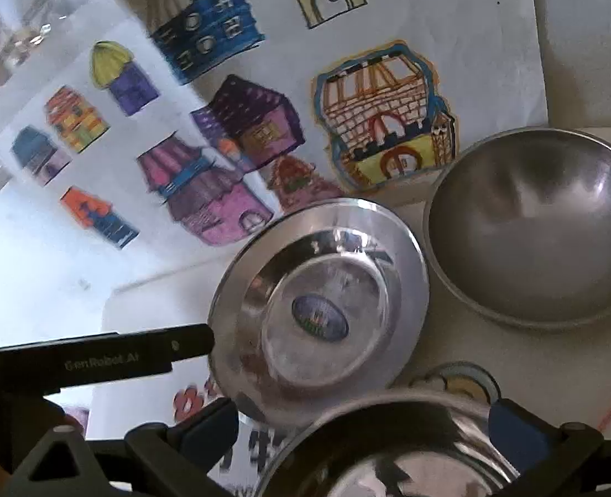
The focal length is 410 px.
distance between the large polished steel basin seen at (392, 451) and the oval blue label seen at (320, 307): 118 millimetres
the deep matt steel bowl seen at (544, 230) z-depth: 195 millimetres
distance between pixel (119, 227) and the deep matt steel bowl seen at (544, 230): 330 millimetres
